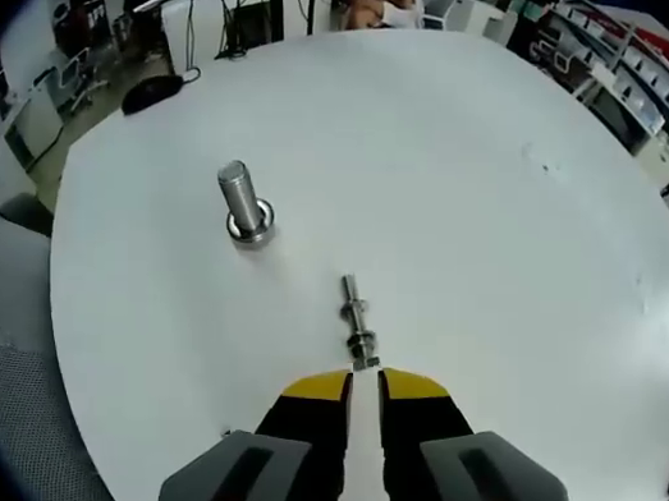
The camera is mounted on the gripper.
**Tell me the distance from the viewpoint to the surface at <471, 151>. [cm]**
26.0 cm

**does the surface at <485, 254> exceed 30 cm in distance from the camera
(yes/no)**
no

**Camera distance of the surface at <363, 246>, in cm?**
19.8 cm

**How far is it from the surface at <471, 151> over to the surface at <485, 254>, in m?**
0.133 m

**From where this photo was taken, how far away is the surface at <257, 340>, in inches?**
6.4 in

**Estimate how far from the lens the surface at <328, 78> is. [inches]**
12.5 in

